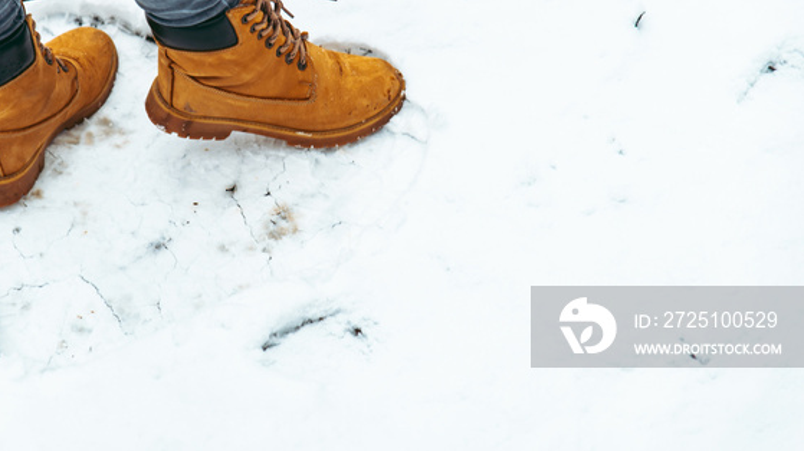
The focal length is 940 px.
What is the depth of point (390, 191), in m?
1.035
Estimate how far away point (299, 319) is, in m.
0.968
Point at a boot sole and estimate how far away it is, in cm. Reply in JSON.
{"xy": [259, 128], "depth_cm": 104.5}
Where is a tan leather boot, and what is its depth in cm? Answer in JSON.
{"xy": [271, 81], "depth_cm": 99.9}
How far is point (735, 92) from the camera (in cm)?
106.3
